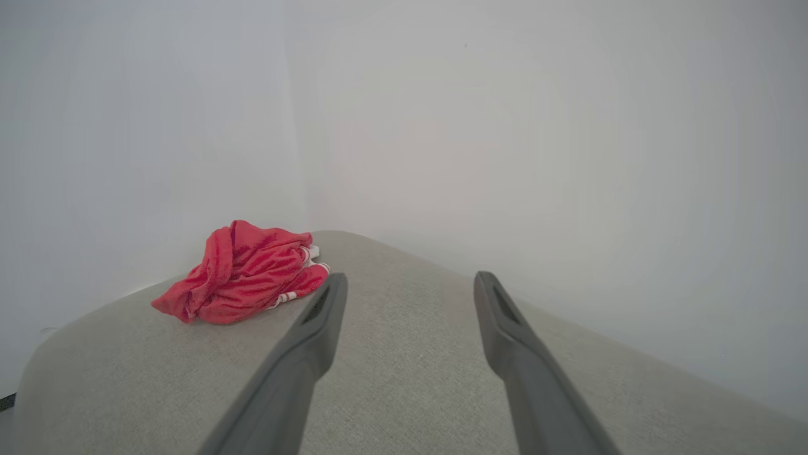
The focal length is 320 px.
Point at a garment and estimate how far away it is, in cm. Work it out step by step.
Pixel: (243, 272)
Opposite edges: (218, 229), (251, 316)
Apparent size = √((251 - 218)² + (316 - 229)²) = 93 px
Physical size ≈ 11.0 cm
Depth = focal length × physical size / apparent size = 320 × 11.0 / 93 = 37.8 cm
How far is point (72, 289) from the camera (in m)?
0.698
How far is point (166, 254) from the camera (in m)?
0.825
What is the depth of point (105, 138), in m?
0.668
